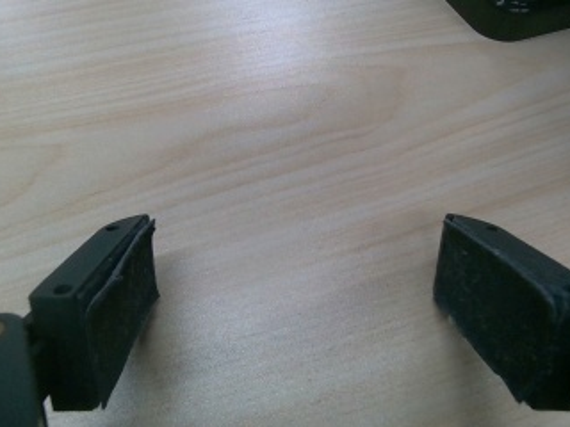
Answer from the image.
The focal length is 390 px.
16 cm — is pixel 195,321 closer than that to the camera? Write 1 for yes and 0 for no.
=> 1
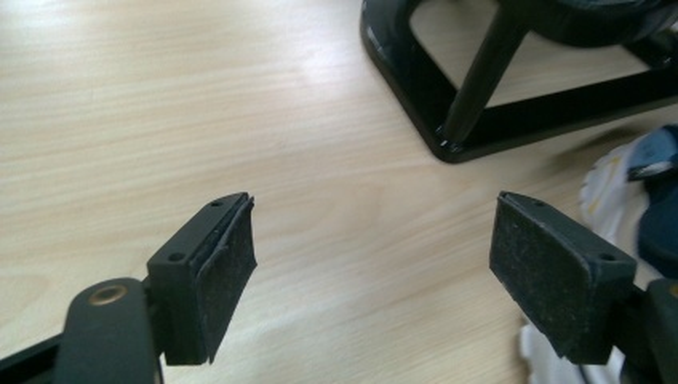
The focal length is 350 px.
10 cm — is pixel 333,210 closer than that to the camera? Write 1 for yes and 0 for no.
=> 0
